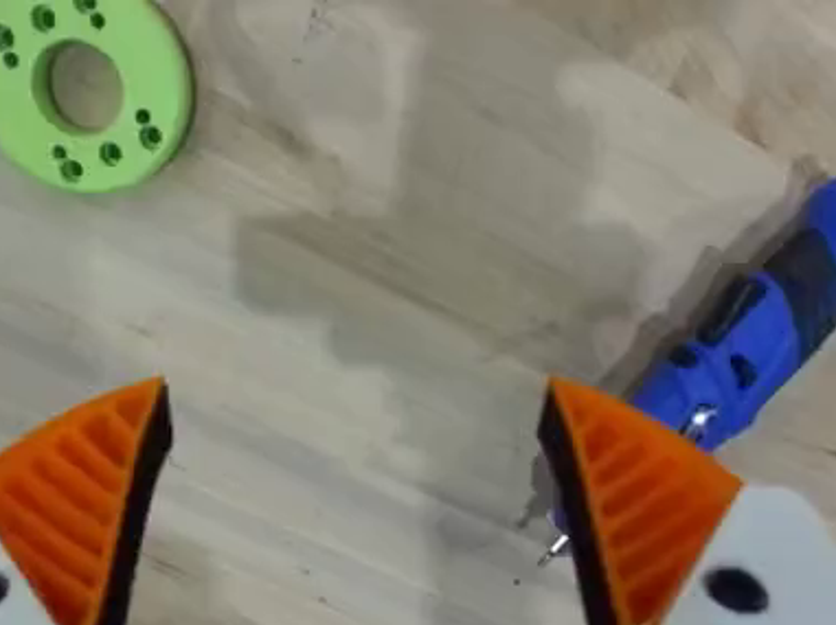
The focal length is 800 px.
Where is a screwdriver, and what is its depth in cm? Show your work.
Position in the image: (766, 330)
Endpoints: (730, 279), (810, 354)
Size in the image = √((810 − 730)² + (354 − 279)²) = 110 px
Real size ≈ 4.9 cm
Distance = focal length × real size / size in the image = 800 × 4.9 / 110 = 35.6 cm
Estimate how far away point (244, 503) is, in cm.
44.0
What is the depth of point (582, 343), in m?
0.40
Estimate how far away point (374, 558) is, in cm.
45.3
